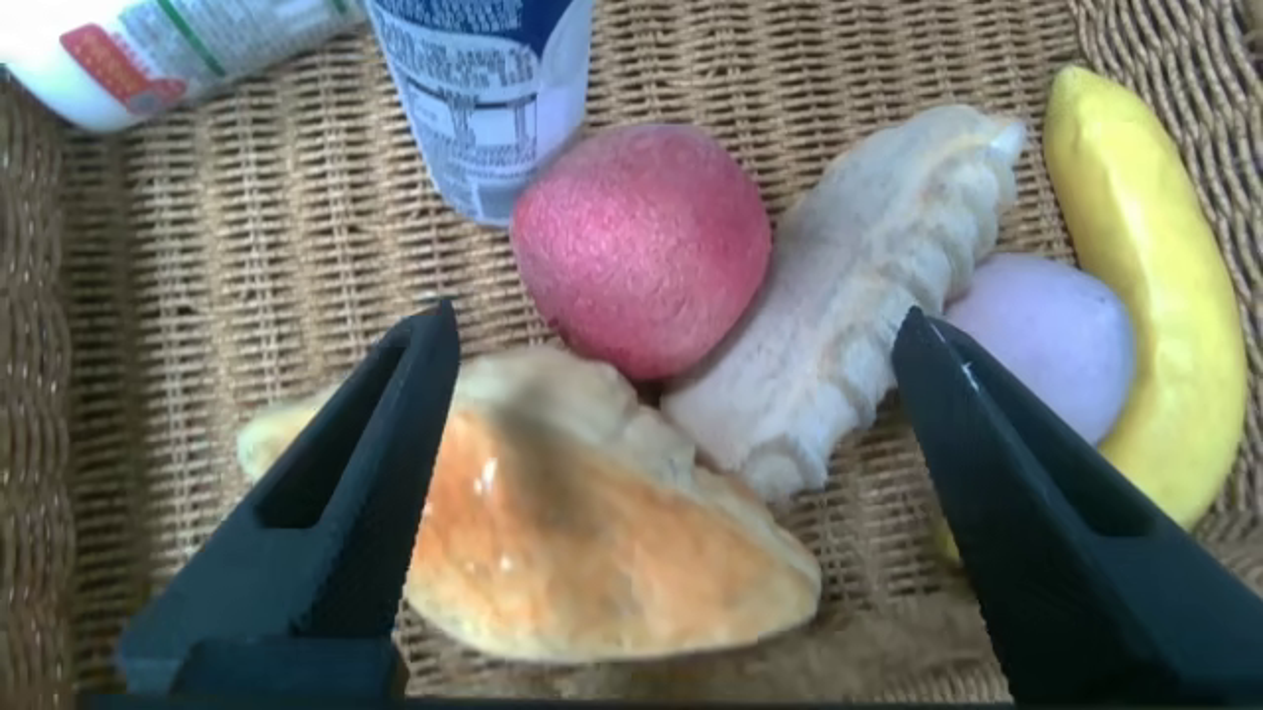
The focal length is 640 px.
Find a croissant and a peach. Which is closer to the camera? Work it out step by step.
Croissant: pixel (889, 233), depth ≈ 17.6 cm
Peach: pixel (642, 229), depth ≈ 15.5 cm
Compare the depths: 15.5 < 17.6
Closer: peach
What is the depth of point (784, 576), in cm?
14.8
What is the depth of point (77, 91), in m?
0.186
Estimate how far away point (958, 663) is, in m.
0.161
